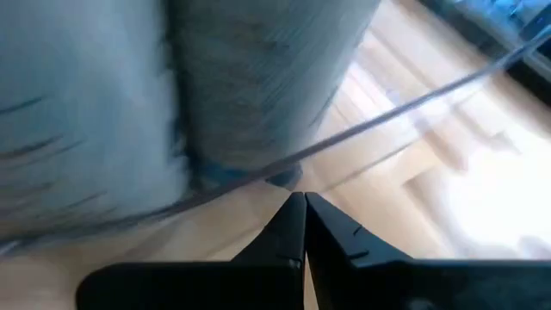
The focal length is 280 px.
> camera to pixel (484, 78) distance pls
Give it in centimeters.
Roughly 25.8 cm.
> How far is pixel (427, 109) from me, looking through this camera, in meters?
It's about 0.220 m away.
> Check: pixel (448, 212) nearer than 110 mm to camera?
No
